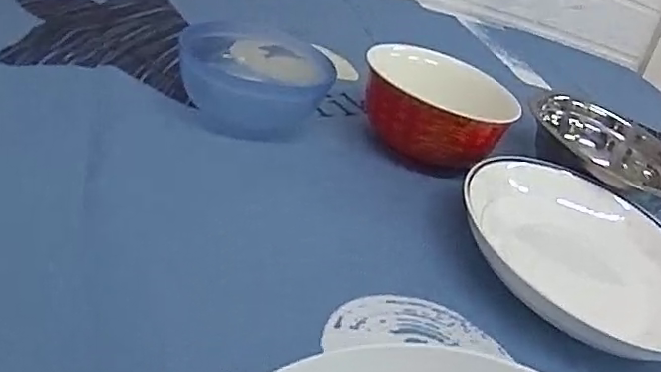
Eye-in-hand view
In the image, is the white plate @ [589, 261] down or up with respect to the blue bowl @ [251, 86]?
Down
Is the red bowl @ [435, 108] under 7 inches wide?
Yes
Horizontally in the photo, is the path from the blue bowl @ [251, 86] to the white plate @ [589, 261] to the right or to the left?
Right
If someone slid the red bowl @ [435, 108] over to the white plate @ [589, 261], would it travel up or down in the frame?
Down
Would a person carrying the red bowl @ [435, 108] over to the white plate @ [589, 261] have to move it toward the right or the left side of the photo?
Right
